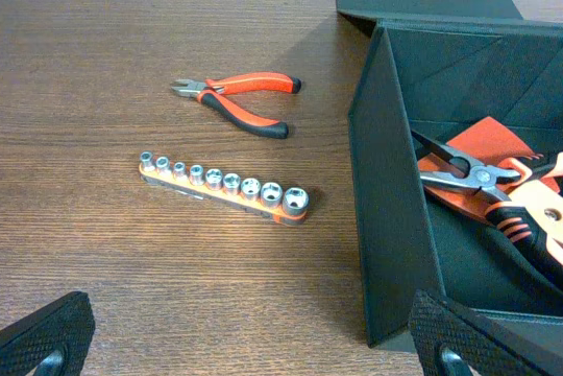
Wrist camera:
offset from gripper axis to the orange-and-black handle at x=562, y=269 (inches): right by 7.1; down by 2.2
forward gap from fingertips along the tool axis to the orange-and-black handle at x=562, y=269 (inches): 3.3
